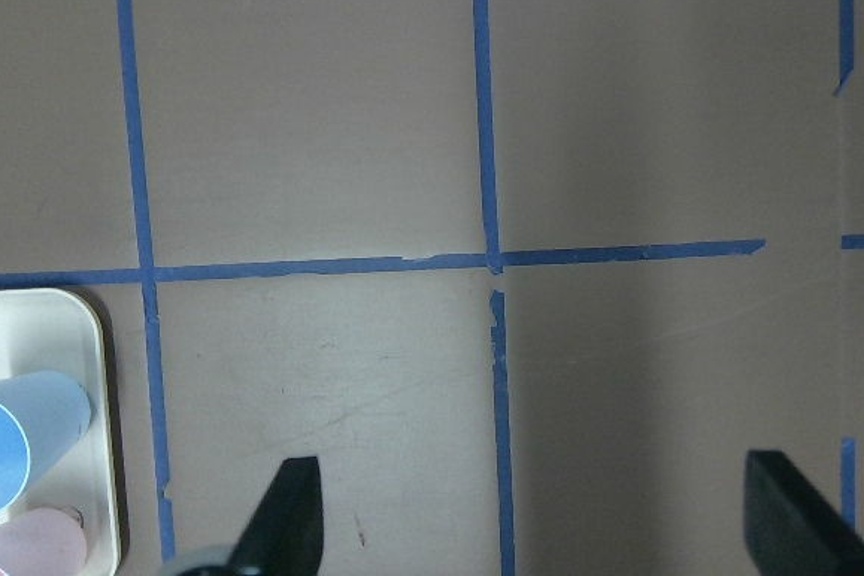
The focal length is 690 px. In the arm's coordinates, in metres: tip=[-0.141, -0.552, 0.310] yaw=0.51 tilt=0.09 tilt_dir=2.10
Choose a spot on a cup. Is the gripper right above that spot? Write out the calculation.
Cup: pixel (42, 408)
Where the gripper would land: (499, 294)
Error right in the image ≈ -0.287 m
Error up in the image ≈ -0.057 m
Image right, in the arm's axes = (cos(yaw), sin(yaw)) = (cos(0.51), sin(0.51)) = (0.873, 0.488)
Image up, in the arm's axes = (-sin(yaw), cos(yaw)) = (-0.488, 0.873)
Move = error right × image right + error up × image up = -0.287 × (0.873, 0.488) + (-0.057) × (-0.488, 0.873) = (-0.223, -0.190) m
New position = tip + move = (-0.141, -0.552) + (-0.223, -0.190) = (-0.364, -0.742) m
Length of the move = √((-0.223)² + (-0.190)²) = 0.293 m
Lined up (within 0.02 m)? 0.293 ≥ 0.02, so no
